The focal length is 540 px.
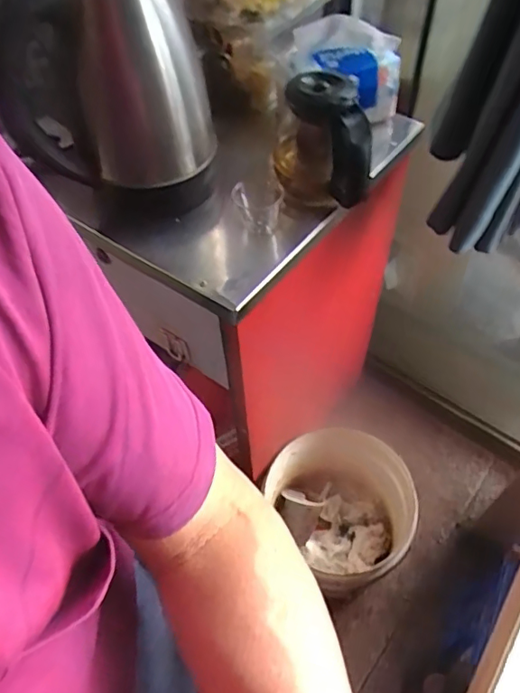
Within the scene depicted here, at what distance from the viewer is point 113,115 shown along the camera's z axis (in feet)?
1.919

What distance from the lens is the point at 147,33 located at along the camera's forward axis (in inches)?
21.73

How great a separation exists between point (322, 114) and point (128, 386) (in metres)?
0.525

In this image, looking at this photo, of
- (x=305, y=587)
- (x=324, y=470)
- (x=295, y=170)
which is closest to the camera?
(x=305, y=587)

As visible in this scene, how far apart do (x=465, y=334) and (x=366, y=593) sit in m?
0.661

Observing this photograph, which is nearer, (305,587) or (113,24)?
(305,587)

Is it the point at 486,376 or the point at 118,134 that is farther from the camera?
the point at 486,376

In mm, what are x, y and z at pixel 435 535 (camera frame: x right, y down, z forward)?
(376, 404, 1113)

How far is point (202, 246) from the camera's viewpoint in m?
0.732

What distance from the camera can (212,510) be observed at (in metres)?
0.318

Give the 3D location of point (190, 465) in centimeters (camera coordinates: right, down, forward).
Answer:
(-3.9, 6.8, 30.4)

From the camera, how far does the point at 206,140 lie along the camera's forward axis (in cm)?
65.6

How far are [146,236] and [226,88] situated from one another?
1.144 ft

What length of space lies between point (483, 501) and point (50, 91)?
109.1cm

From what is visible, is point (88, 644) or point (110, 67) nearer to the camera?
point (88, 644)

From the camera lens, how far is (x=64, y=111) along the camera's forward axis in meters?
0.576

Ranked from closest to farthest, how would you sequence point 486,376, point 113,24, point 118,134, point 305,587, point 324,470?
point 305,587, point 113,24, point 118,134, point 324,470, point 486,376

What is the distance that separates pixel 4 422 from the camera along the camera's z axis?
0.701ft

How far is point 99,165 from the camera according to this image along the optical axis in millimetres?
608

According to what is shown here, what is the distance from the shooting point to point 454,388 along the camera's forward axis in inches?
57.37

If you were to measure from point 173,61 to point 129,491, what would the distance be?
475mm

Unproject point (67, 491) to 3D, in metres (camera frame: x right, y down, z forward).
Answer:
(-0.089, 0.068, 0.252)

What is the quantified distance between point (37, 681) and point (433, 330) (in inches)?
49.85
